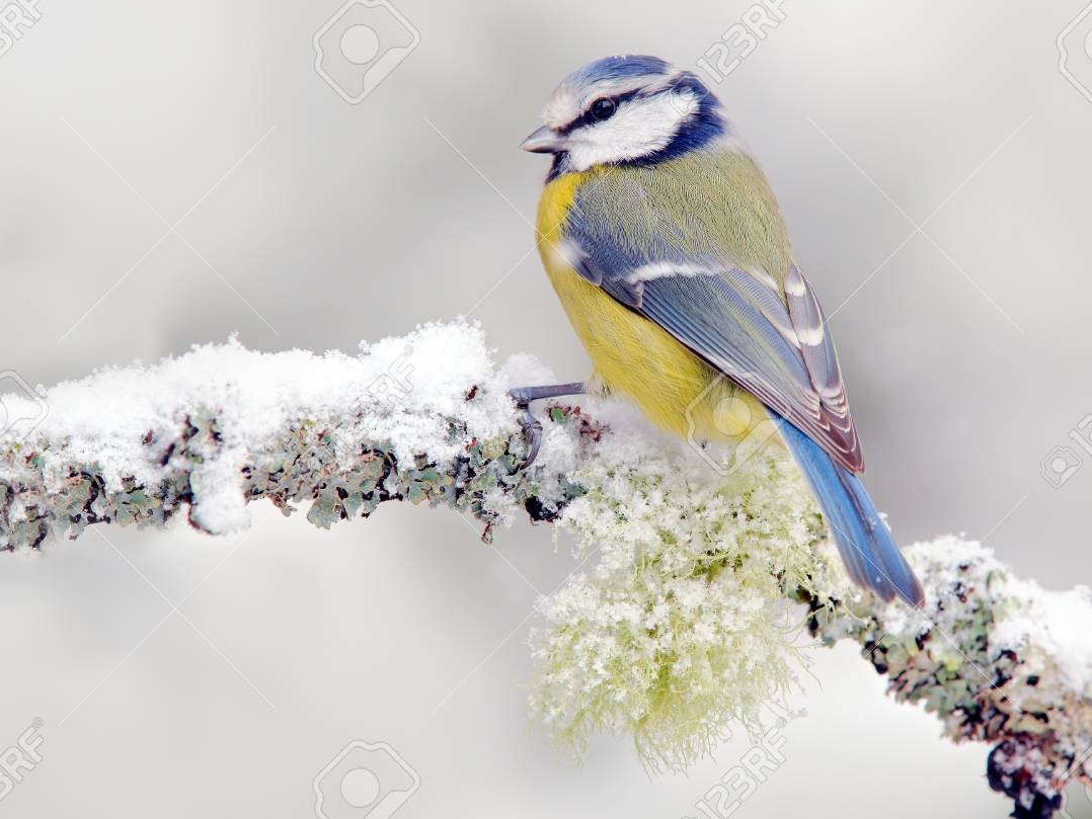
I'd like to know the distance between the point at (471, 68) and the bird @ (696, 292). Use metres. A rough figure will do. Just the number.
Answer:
0.10
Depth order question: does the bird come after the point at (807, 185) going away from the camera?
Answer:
No
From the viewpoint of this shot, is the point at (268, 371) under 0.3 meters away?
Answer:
Yes
